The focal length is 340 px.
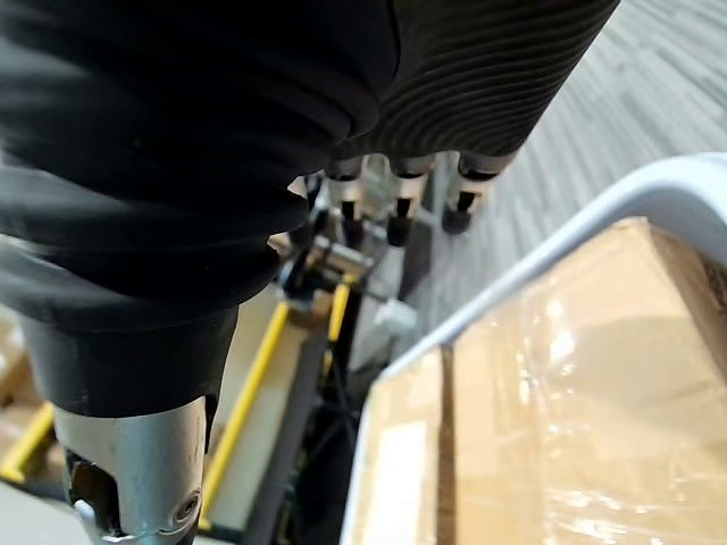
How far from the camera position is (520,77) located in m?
0.07

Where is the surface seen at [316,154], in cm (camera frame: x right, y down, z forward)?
(-0.7, -2.5, 6.4)

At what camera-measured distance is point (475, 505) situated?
0.614 feet

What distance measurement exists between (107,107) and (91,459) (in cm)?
6.1

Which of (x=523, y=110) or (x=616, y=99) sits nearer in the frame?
(x=523, y=110)

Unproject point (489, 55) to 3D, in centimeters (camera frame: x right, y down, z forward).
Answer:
(2.6, -4.5, 6.7)

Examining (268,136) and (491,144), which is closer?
(268,136)

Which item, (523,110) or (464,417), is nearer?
(523,110)

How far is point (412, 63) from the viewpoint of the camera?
66 millimetres

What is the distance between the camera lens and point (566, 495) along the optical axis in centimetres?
14.4

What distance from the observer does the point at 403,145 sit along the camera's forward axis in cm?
9.2

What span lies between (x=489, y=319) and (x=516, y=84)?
196 mm

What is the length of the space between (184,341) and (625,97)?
4.085ft

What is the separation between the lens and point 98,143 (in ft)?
0.14

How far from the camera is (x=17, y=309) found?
5.0 cm

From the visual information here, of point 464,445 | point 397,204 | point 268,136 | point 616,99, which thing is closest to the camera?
point 268,136

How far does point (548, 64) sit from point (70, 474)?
124mm

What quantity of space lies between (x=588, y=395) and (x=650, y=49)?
1.20 metres

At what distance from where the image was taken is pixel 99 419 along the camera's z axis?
61 mm

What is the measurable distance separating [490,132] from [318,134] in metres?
0.05

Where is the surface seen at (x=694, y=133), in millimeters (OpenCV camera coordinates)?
(698, -318, 702)

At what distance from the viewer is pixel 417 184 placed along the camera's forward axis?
13.2cm

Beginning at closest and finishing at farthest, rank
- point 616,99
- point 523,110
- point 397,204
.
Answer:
point 523,110, point 397,204, point 616,99
